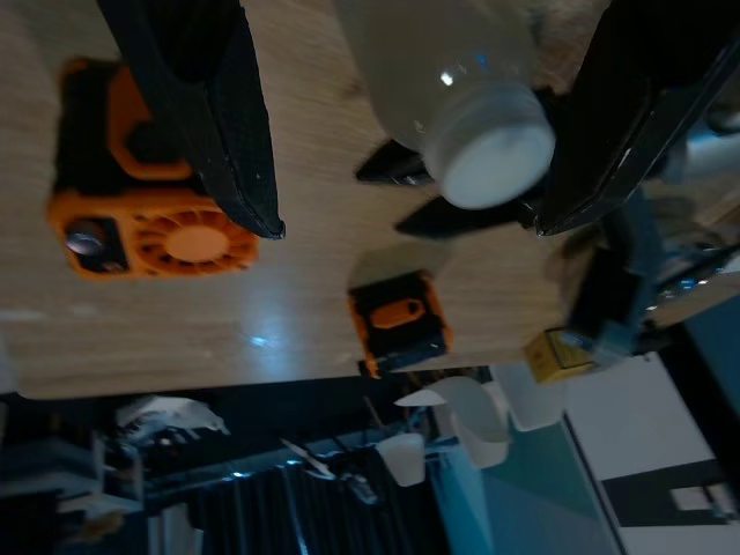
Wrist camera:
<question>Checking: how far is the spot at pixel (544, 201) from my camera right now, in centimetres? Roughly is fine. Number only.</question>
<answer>11</answer>
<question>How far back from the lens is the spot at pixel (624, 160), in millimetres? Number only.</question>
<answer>76</answer>
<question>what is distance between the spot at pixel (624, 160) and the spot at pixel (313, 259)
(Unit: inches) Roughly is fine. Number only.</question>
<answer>13</answer>
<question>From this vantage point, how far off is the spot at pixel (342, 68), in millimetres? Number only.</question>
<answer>228</answer>
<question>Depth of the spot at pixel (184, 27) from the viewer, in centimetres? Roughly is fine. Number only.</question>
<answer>6</answer>
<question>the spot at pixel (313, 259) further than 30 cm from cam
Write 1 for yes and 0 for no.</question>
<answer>1</answer>
